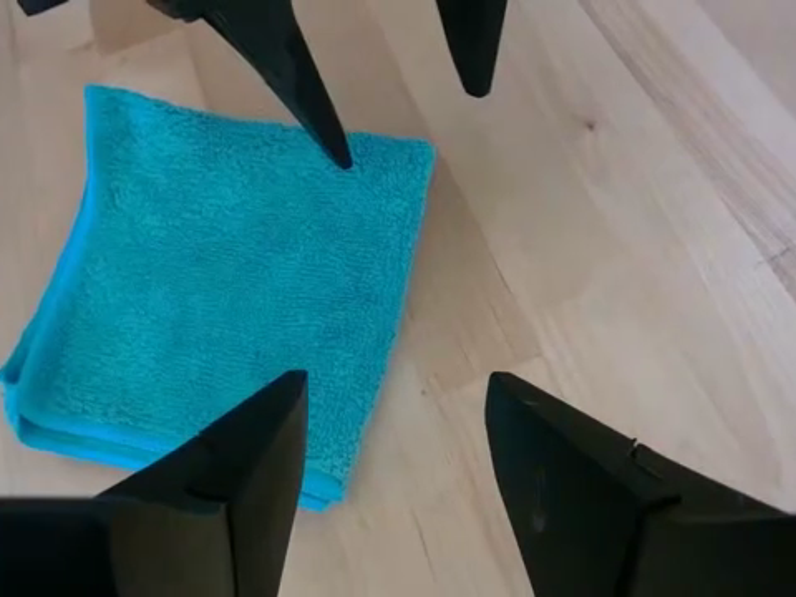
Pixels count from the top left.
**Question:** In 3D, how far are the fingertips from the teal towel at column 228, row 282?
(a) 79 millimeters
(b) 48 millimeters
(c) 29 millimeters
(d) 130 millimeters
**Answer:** d

